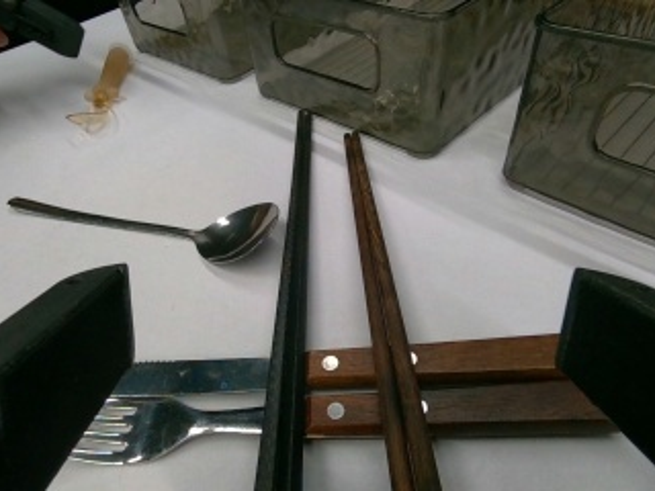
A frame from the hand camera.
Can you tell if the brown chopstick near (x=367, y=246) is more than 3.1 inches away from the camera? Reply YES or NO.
YES.
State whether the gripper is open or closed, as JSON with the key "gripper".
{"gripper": "open"}
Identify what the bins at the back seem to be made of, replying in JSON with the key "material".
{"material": "plastic"}
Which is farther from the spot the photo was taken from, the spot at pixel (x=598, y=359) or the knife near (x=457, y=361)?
I'd go with the knife near (x=457, y=361).
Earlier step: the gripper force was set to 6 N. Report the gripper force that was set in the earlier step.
The gripper force was set to 6 N.
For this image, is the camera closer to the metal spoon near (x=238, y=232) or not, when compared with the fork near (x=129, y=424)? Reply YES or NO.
NO.
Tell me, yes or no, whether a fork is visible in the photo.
Yes, a fork is visible.
